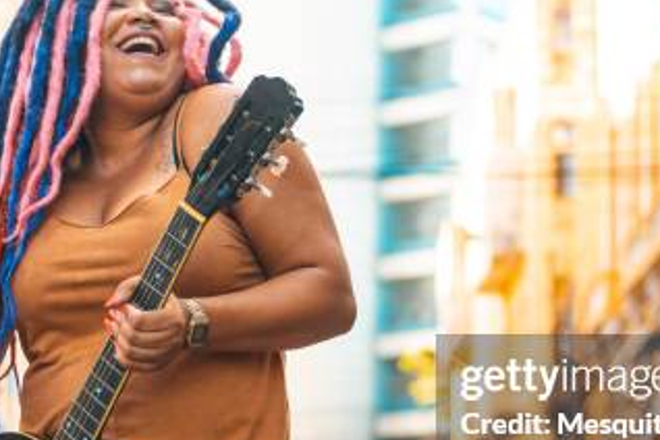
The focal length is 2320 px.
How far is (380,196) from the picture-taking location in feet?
35.4

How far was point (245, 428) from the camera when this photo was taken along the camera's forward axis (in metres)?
2.50

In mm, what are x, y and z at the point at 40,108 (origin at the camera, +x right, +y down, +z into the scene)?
(-329, -126, 2630)

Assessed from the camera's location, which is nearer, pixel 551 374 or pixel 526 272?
pixel 551 374

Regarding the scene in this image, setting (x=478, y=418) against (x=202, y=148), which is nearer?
(x=202, y=148)

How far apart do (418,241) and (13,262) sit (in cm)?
1037

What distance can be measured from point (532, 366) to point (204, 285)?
3.25 metres

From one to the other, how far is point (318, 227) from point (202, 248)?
130 mm

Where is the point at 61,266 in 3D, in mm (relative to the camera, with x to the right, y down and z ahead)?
(-298, 52, 2563)

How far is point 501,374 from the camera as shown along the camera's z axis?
5.30 meters

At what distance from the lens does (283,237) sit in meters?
2.51

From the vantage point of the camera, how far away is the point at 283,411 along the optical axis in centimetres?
256

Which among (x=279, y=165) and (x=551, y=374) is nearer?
(x=279, y=165)

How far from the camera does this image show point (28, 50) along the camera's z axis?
2.68 m

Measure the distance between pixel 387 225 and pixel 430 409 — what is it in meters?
5.74

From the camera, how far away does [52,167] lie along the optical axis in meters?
2.57

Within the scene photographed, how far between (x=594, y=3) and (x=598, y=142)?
7031mm

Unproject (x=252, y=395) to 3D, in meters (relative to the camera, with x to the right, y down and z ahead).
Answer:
(-0.08, 0.19, 2.52)

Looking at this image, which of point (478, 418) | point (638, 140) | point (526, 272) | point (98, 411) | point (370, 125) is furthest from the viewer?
point (526, 272)

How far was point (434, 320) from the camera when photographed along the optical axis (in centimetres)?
1221

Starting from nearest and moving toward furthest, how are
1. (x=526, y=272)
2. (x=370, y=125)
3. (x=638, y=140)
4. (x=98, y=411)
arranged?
(x=98, y=411)
(x=370, y=125)
(x=638, y=140)
(x=526, y=272)

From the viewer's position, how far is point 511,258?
32380mm

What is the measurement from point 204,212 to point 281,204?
13 cm
